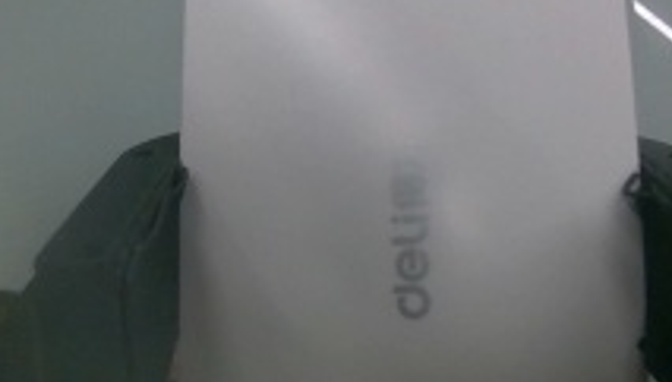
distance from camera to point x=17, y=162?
17.6 cm.
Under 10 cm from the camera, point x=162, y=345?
Yes.
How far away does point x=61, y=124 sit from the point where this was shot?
17.0 cm.
